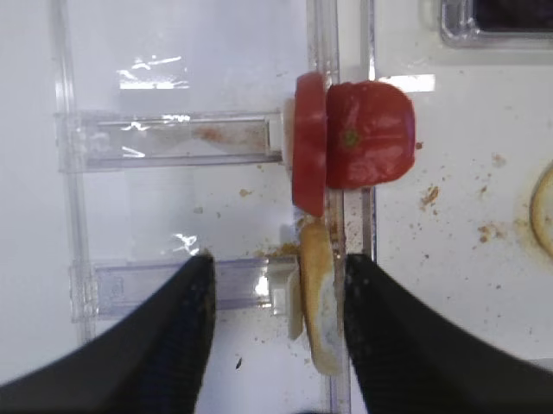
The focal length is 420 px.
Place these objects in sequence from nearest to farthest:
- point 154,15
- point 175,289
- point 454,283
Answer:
point 175,289 < point 154,15 < point 454,283

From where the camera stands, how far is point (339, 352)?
0.716 feet

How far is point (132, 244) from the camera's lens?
0.289 meters

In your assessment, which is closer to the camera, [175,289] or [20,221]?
[175,289]

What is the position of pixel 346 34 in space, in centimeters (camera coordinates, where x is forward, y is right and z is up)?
(28.1, 4.6, 10.1)

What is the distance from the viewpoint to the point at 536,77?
0.944 ft

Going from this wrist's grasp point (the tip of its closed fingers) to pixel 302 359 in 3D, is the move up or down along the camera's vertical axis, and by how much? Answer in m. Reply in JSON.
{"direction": "down", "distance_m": 0.094}

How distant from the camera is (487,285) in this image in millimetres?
299

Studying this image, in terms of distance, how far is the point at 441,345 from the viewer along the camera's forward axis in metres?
0.072

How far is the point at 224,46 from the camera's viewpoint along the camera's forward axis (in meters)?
0.280

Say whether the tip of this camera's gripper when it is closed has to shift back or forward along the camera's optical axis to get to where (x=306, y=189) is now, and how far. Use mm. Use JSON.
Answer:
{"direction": "forward", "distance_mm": 106}

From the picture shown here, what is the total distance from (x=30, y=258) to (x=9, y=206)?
0.037 metres

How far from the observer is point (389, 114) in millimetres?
238

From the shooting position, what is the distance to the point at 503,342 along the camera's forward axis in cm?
30.3

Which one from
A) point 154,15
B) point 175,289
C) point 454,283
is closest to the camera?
point 175,289

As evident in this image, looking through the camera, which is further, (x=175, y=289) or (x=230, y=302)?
(x=230, y=302)

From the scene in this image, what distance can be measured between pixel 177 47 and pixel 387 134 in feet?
0.484

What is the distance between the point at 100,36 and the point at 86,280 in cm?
16.3

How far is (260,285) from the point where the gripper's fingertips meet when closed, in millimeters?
180

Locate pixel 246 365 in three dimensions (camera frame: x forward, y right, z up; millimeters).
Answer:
(300, -22, -126)

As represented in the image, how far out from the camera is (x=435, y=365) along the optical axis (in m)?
0.065

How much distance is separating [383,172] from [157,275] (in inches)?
6.56

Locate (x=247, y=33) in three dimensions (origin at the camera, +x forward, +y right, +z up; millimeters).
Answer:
(280, -20, 101)

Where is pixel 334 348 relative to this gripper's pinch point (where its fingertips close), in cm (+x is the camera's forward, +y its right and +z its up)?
(9.4, 2.8, -5.4)

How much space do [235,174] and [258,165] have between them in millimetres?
17

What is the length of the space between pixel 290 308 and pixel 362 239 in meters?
0.086
